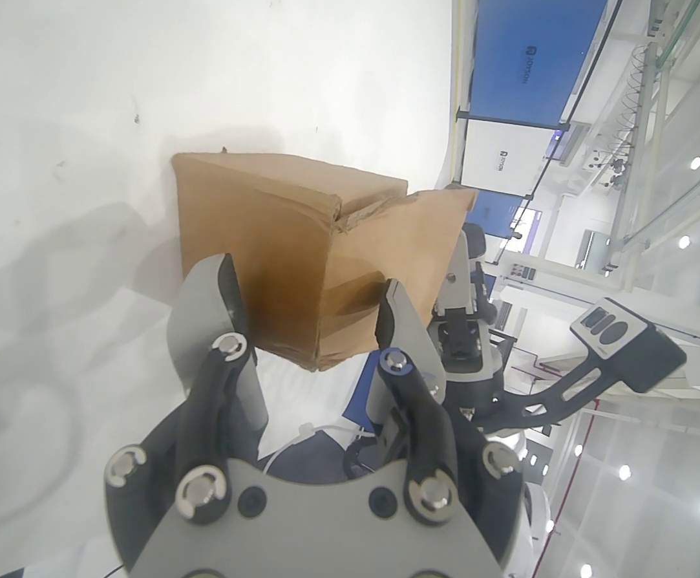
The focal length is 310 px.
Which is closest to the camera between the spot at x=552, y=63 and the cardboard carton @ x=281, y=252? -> Looks like the cardboard carton @ x=281, y=252.
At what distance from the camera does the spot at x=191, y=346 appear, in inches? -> It's about 3.6 inches away.
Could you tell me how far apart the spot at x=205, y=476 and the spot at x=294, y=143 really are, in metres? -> The distance is about 0.192 metres.
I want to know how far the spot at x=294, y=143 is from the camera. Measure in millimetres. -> 197 millimetres.
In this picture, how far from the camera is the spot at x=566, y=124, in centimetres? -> It's 326.9 centimetres away.
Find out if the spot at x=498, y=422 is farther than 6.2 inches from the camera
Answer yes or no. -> yes
